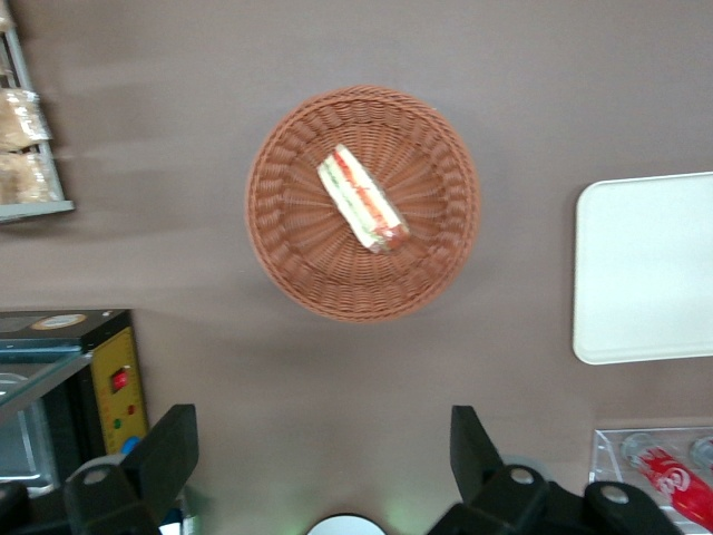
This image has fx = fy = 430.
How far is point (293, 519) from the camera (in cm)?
70.5
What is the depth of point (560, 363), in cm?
64.2
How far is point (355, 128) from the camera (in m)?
0.557
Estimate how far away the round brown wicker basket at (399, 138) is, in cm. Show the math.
Real size ≈ 29.0 cm
Edge pixels: (363, 86), (363, 321)
Apparent size = 321 - 86 = 235 px
Depth = focal length · real size / apparent size = 430 · 29.0 / 235 = 53.1 cm
